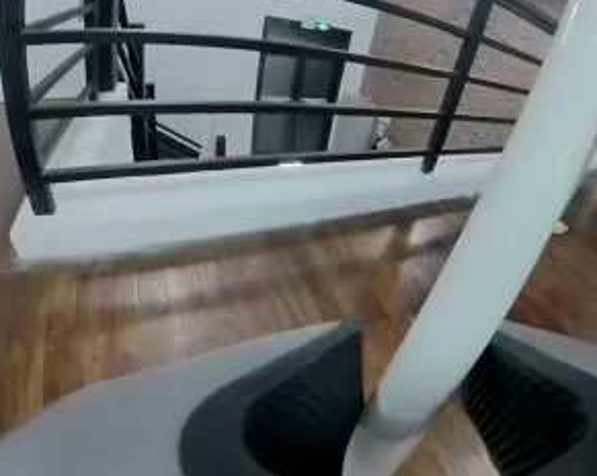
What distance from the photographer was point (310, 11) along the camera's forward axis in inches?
202.04

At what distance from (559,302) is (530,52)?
3.908 meters

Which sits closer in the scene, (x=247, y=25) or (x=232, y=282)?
(x=232, y=282)

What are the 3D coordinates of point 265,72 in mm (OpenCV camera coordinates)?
(-833, -3326, 6000)

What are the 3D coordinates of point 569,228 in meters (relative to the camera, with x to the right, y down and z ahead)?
(1.415, 0.014, 1.246)

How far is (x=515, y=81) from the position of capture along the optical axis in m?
3.139

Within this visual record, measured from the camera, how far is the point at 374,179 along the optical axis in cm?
122.5

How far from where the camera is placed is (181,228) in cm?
98.8

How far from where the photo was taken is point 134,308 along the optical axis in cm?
81.5

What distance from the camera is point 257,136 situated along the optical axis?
690.2 centimetres

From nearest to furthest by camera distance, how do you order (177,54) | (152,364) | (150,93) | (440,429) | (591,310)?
(440,429), (152,364), (591,310), (150,93), (177,54)

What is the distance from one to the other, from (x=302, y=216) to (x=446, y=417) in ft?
2.516

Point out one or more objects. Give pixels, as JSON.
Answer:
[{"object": "pole", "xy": [538, 138]}]

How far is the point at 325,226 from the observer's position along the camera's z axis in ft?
3.724

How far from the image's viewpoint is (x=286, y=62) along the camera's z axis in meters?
5.956

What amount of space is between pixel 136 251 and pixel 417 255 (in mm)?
904

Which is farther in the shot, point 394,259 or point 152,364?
point 394,259

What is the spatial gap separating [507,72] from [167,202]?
4.504 meters
